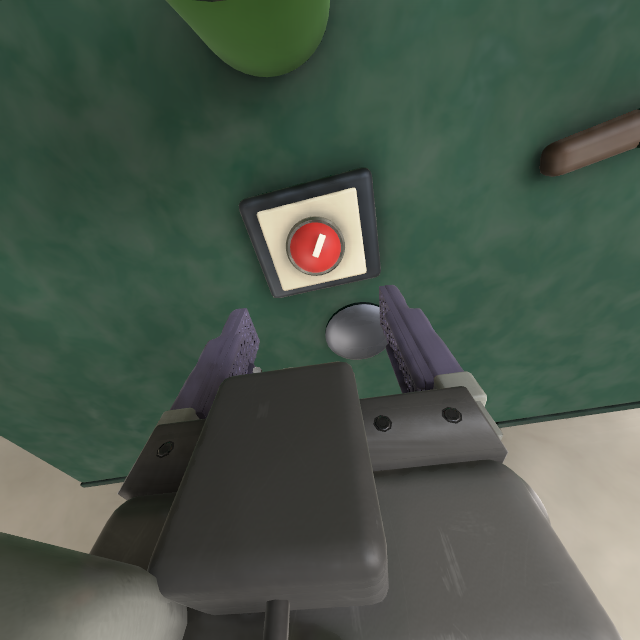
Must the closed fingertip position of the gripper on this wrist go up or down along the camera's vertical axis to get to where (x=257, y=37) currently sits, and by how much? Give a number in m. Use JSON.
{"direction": "up", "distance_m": 0.151}

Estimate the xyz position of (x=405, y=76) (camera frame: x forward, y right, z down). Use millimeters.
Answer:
(200, 69, -198)

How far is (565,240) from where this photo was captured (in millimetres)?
279

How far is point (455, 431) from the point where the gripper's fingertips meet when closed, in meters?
0.109

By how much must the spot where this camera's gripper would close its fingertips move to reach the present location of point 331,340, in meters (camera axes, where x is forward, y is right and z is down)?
(0.179, 0.019, 0.031)

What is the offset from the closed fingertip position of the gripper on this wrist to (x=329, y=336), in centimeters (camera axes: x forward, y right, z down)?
(17.7, 1.6, 2.5)

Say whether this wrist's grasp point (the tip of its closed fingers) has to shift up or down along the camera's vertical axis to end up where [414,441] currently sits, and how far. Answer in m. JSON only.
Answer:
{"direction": "down", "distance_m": 0.032}

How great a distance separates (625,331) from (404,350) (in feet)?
1.576

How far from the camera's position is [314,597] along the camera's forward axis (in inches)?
1.32

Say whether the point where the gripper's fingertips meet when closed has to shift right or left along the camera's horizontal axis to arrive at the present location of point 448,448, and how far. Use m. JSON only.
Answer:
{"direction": "right", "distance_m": 0.033}

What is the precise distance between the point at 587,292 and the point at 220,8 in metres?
0.453

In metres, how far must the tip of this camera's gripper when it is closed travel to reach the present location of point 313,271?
0.100

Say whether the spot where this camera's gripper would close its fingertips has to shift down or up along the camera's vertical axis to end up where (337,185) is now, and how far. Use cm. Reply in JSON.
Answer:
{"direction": "up", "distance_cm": 11.9}

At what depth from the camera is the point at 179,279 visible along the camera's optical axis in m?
0.295

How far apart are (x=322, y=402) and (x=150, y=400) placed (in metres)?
0.482

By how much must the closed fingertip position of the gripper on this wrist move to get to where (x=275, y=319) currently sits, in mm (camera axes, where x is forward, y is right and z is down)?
(172, -57, 2)

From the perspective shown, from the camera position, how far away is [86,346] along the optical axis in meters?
0.348

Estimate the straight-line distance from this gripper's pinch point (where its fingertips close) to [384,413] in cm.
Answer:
9.8

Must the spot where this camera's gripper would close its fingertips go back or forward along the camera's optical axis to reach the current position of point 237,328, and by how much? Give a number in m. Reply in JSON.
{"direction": "back", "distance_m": 0.023}

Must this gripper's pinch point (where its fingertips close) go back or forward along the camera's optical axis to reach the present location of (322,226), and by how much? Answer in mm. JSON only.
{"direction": "forward", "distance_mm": 67}
